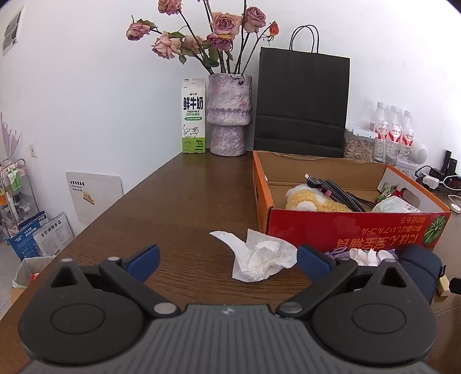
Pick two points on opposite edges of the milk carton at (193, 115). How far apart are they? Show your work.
Actual size ≈ 7.0 cm
Edges: (181, 115), (205, 115)
Size in pixels = 205 - 181 = 24 px
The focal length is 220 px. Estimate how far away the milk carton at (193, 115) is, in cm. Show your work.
Depth = focal length × actual size / size in pixels = 220 × 7.0 / 24 = 64.2 cm
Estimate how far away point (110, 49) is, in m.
0.627
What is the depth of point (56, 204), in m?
1.068
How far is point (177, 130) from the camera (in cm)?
73.2
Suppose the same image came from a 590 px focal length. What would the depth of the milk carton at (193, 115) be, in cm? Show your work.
Depth = focal length × actual size / size in pixels = 590 × 7.0 / 24 = 172.1 cm
